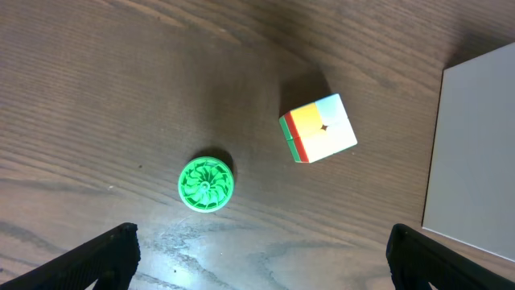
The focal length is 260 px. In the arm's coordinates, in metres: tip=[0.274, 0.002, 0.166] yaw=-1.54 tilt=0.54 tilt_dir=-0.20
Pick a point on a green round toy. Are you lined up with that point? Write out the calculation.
Green round toy: at (206, 183)
Where the gripper would land: (234, 189)
Gap right in the picture ≈ -0.027 m
Gap up in the picture ≈ 0.009 m
Picture right, in the arm's axes = (cos(yaw), sin(yaw)) = (cos(-1.54), sin(-1.54)) = (0.031, -1.000)
Picture up, in the arm's axes = (-sin(yaw), cos(yaw)) = (1.000, 0.031)
Move = gap right × picture right + gap up × picture up = -0.027 × (0.031, -1.000) + 0.009 × (1.000, 0.031) = (0.008, 0.027) m
Target = tip + move = (0.274, 0.002) + (0.008, 0.027) = (0.282, 0.029) m
Distance to move = √(0.008² + 0.027²) = 0.028 m
Lined up (within 0.02 m)? 0.028 ≥ 0.02, so no
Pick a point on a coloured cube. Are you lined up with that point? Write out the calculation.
Coloured cube: at (319, 128)
Where the gripper would land: (234, 189)
Gap right in the picture ≈ 0.071 m
Gap up in the picture ≈ 0.060 m
Picture right, in the arm's axes = (cos(yaw), sin(yaw)) = (cos(-1.54), sin(-1.54)) = (0.031, -1.000)
Picture up, in the arm's axes = (-sin(yaw), cos(yaw)) = (1.000, 0.031)
Move = gap right × picture right + gap up × picture up = 0.071 × (0.031, -1.000) + 0.060 × (1.000, 0.031) = (0.062, -0.069) m
Target = tip + move = (0.274, 0.002) + (0.062, -0.069) = (0.336, -0.067) m
Distance to move = √(0.062² + (-0.069)²) = 0.093 m
Lined up (within 0.02 m)? 0.093 ≥ 0.02, so no
